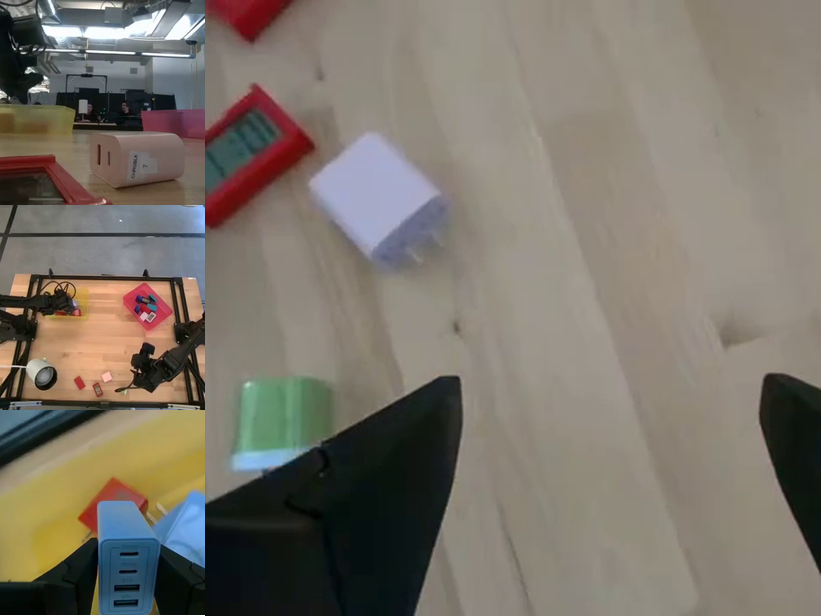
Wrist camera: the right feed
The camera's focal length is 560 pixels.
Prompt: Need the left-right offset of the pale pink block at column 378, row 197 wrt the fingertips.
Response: Left by 9.0 cm.

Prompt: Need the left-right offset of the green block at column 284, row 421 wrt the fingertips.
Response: Left by 12.0 cm.

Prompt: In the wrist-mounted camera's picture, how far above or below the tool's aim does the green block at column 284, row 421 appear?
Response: Down by 6.2 cm.

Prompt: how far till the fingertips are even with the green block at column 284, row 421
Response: 8.8 cm.

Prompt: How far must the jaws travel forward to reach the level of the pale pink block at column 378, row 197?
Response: 13.9 cm.

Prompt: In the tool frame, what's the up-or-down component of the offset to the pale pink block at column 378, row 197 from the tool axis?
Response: Up by 1.6 cm.

